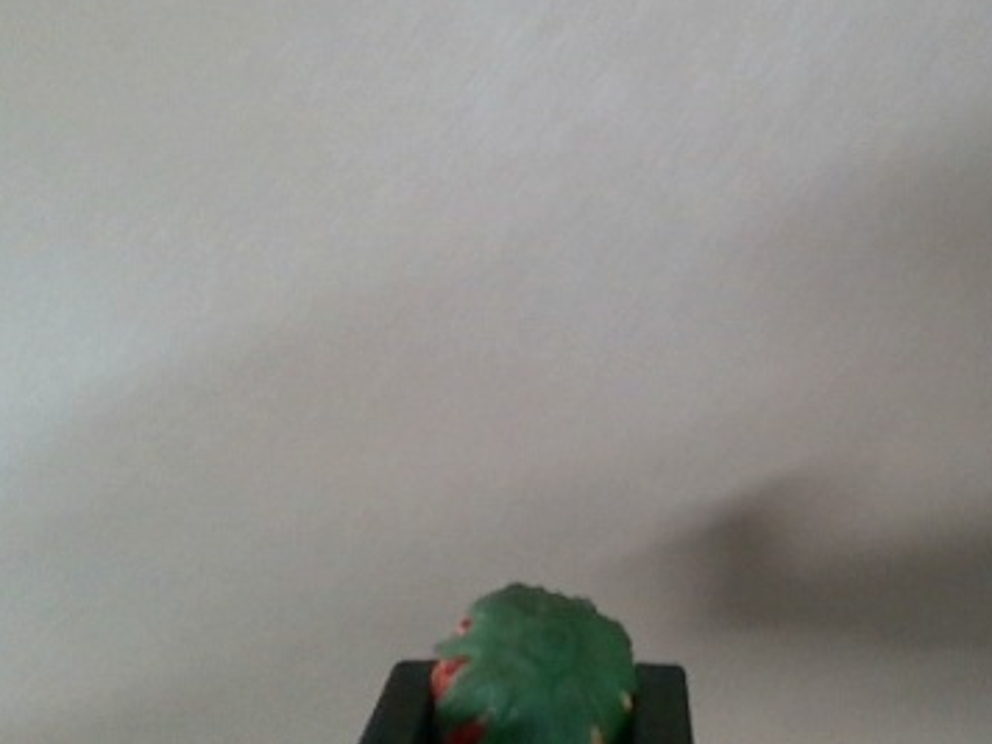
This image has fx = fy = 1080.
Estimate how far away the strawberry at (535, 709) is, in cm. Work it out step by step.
Actual size ≈ 2.6 cm
Edge pixels: (436, 709), (631, 709)
Size in the image = 631 - 436 = 195 px
Depth = focal length · actual size / size in the image = 1080 · 2.6 / 195 = 14.4 cm
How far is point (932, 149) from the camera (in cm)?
18.2
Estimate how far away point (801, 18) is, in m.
0.184
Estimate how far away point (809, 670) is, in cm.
21.0
